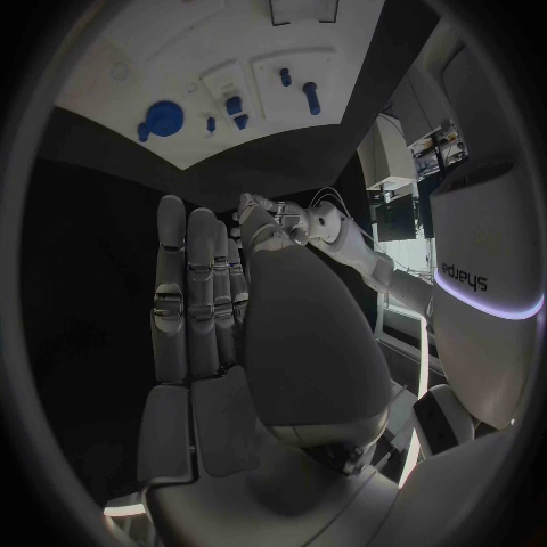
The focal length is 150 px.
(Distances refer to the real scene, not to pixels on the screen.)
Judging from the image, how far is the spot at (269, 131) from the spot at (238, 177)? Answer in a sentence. It's about 19.6 cm.
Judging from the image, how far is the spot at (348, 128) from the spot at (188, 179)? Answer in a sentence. It's about 42.7 cm.
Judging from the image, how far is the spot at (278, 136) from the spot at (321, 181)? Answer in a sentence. It's about 37.9 cm.
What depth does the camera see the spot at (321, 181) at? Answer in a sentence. I'd estimate 59.9 cm.
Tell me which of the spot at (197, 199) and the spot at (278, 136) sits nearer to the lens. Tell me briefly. Closer: the spot at (278, 136)
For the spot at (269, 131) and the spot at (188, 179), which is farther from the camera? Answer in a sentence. The spot at (188, 179) sits farther back.
